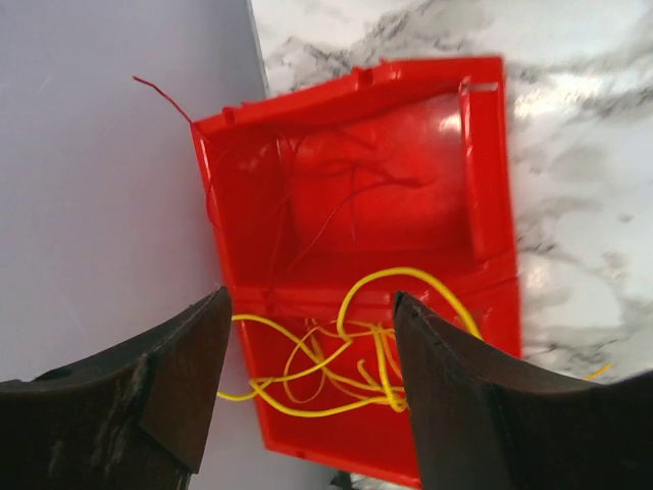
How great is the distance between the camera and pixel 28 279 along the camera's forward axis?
19.2 cm

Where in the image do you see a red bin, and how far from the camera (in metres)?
[357, 82], 0.194 metres

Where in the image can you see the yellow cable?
(347, 368)

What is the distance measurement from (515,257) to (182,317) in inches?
7.28

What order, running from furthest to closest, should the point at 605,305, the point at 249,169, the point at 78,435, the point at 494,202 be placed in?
1. the point at 249,169
2. the point at 605,305
3. the point at 494,202
4. the point at 78,435

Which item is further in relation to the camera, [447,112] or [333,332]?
[333,332]

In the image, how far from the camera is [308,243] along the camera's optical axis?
1.069 feet

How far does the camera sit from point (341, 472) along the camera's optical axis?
1.321 ft

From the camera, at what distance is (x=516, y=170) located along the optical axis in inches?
9.51

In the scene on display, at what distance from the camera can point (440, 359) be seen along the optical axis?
90 millimetres

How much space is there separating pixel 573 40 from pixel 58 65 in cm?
27.5

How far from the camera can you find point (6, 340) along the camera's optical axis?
0.18m

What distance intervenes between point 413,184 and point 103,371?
23.1cm

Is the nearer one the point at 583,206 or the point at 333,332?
the point at 583,206

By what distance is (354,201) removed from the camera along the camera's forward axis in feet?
0.97

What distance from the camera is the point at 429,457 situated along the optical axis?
0.10 meters

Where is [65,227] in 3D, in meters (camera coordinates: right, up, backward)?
(-0.138, 0.012, -0.207)

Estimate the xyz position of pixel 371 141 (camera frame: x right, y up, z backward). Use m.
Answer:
(0.030, 0.076, -0.279)

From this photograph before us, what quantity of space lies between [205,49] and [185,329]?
0.26m
